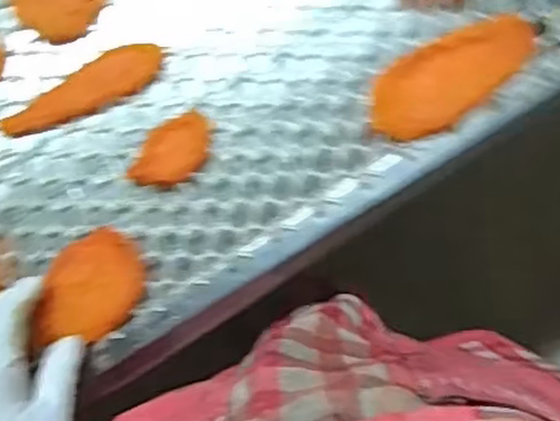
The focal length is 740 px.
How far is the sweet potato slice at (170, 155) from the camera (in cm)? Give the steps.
Edges: (134, 183), (208, 121)
Real size ≈ 6.6 cm
Size in pixels = sqrt((208 - 134)^2 + (183 - 121)^2) = 97 px
Distance = focal length * real size / size in pixels = 740 * 6.6 / 97 = 50.4 cm
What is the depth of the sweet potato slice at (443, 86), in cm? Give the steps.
Edges: (369, 120), (538, 36)
Real size ≈ 12.5 cm
Size in pixels = sqrt((538 - 369)^2 + (120 - 36)^2) = 189 px
Distance = focal length * real size / size in pixels = 740 * 12.5 / 189 = 48.9 cm
